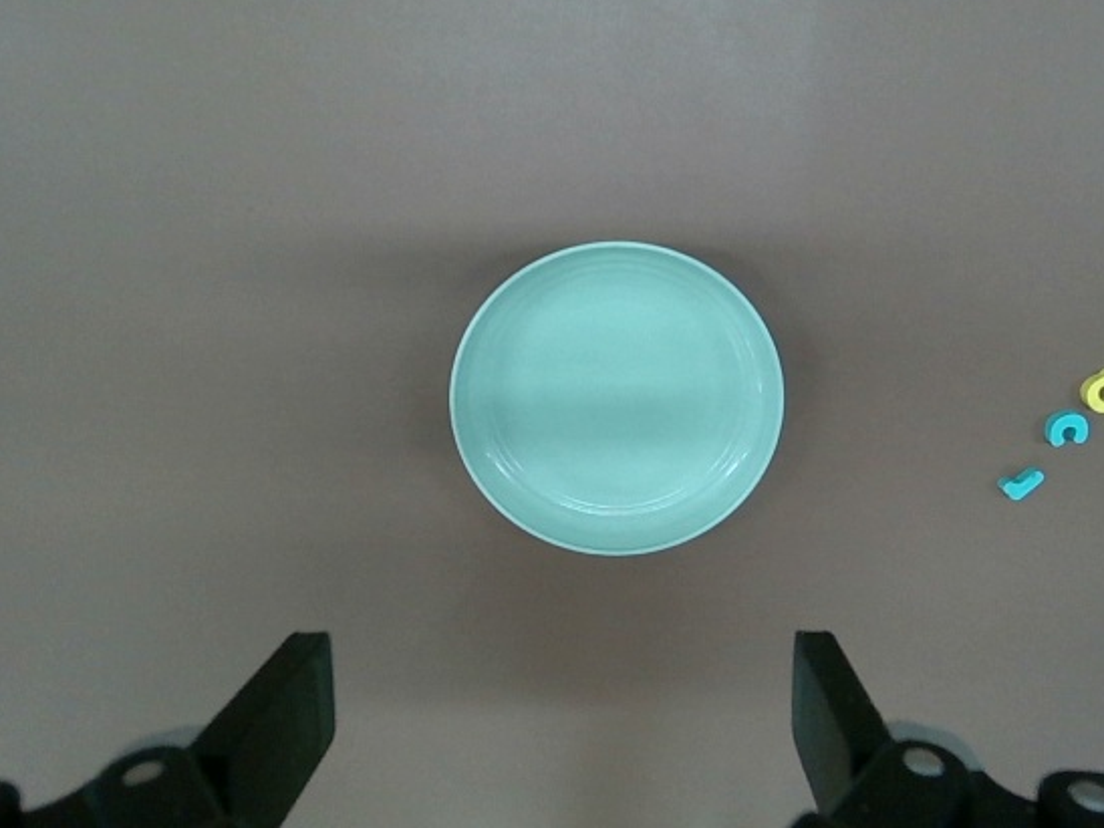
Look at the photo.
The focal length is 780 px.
I'm about to grab the green plate. How wide is it? Reply in plain English.
Somewhere near 19.7 centimeters.
